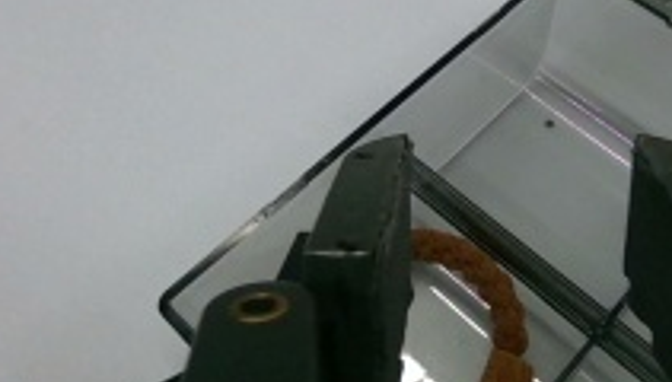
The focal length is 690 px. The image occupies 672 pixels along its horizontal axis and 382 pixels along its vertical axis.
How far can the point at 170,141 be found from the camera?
0.670 ft

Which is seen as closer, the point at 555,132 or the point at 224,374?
the point at 224,374

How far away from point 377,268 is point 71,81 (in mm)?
170

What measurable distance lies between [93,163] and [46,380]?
0.058 meters

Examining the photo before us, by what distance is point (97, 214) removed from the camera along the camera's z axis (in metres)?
0.196

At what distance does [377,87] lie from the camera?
205 mm

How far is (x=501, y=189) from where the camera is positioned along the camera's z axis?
18.2 cm

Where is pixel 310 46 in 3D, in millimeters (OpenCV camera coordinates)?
(-7, -45, 216)

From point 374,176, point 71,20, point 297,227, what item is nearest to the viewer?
point 374,176

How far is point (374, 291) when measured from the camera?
75mm

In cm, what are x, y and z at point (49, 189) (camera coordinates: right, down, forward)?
(-7.5, -0.1, 20.1)

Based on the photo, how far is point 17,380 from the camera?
0.580 feet

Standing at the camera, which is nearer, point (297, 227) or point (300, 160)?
point (297, 227)

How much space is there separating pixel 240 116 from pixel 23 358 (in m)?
0.080

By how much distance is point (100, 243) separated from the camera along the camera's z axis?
191 millimetres

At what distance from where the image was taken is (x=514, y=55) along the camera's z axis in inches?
6.87

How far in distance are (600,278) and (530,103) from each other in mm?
56

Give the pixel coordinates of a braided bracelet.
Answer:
(479, 351)
